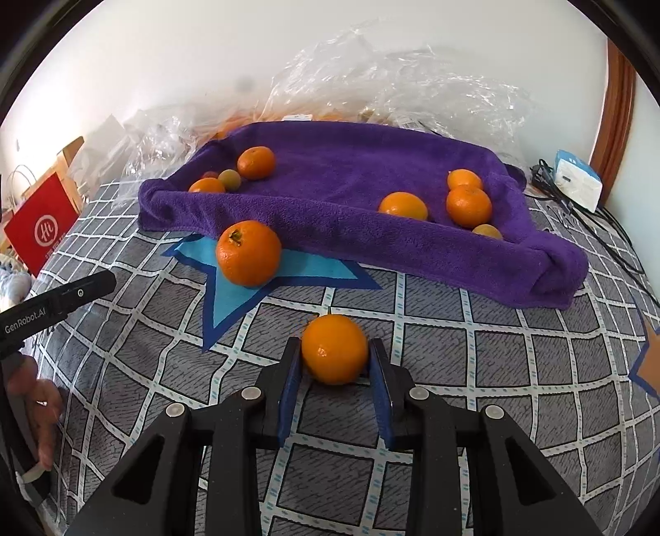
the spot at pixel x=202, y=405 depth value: 10.5 cm
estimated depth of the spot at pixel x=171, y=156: 28.7 cm
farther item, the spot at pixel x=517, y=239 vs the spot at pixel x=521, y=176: The spot at pixel x=521, y=176
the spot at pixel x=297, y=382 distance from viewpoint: 9.5 cm
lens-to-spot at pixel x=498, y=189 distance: 18.7 cm
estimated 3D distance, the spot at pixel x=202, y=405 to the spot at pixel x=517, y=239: 22.6 cm
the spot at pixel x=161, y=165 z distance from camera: 28.7 cm
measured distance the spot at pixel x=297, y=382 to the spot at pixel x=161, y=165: 37.8 cm
